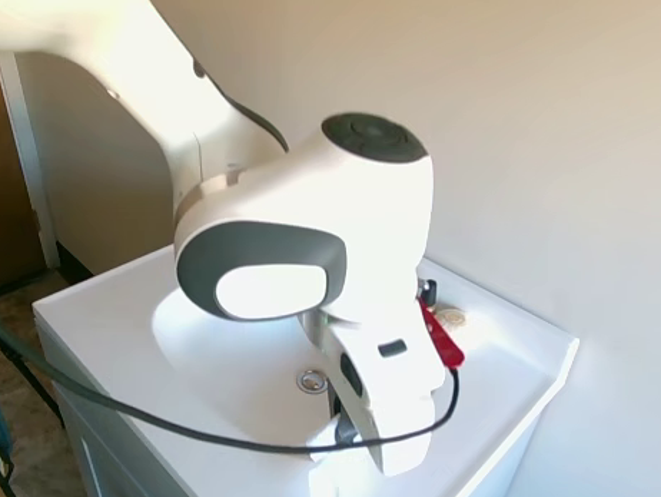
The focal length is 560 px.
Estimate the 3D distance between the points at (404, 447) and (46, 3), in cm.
35.8
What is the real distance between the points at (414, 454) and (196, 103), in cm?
30.6
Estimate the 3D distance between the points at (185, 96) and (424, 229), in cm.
18.9
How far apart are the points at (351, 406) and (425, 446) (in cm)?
7.0
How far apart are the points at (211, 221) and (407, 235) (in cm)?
12.5
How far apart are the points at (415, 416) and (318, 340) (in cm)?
9.1
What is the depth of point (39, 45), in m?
0.281
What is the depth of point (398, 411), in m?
0.400
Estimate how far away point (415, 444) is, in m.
0.415
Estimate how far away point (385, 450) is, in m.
0.407
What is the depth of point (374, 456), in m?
0.433
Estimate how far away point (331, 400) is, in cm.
54.5
